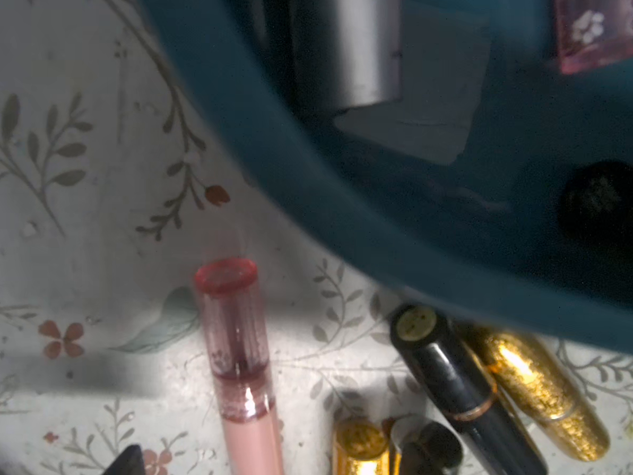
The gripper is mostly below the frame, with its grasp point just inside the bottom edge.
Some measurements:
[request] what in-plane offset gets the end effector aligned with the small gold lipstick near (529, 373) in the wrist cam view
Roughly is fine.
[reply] Right 3 in / up 0 in.
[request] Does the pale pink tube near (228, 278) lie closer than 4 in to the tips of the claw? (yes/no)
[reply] Yes.
